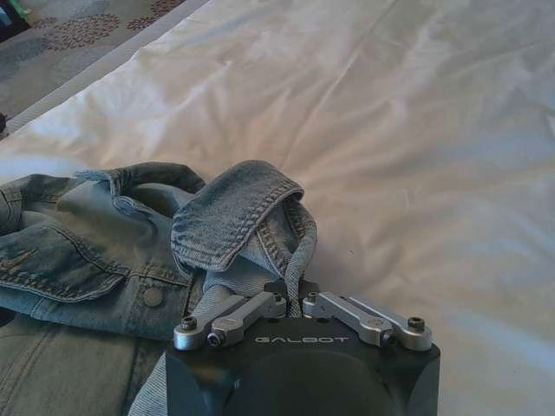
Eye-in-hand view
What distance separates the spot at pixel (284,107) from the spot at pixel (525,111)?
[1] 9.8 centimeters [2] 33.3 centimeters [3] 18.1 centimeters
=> [2]
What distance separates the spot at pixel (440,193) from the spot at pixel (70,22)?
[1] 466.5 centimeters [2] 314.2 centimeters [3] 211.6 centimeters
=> [2]
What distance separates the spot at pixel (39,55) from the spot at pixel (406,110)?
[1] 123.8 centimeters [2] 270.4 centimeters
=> [2]
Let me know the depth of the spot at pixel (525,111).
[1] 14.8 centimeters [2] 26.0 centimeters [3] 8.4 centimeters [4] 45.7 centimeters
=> [4]
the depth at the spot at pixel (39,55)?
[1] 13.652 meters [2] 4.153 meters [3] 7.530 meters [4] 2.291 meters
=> [4]
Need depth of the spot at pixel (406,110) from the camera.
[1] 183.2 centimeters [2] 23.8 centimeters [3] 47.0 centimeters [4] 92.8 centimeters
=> [3]
